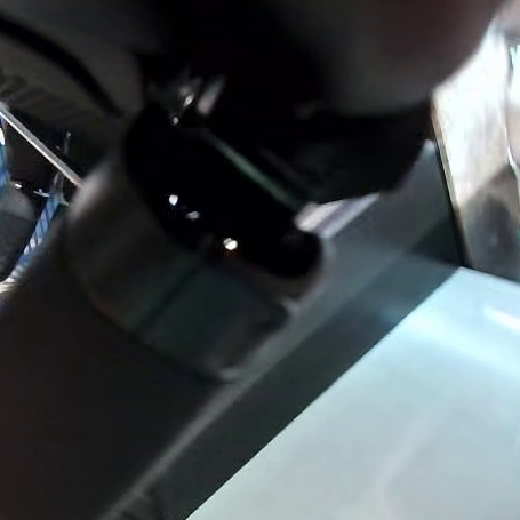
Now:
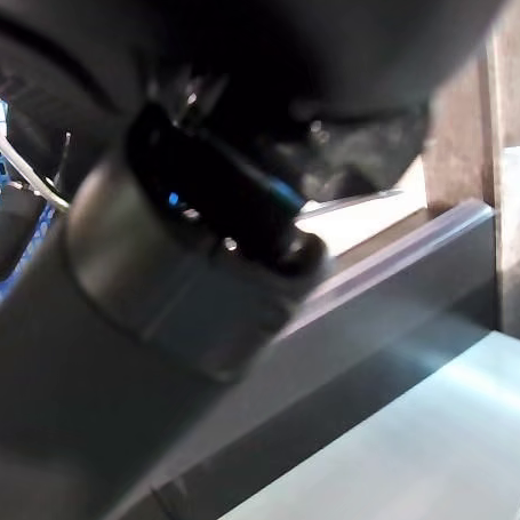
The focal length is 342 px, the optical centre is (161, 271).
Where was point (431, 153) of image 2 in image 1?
hidden
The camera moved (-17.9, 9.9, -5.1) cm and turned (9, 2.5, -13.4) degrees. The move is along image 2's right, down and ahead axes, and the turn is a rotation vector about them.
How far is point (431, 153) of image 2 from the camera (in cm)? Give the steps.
Match in image 1: hidden, so can't triangulate
Estimated depth ~ 67.2 cm
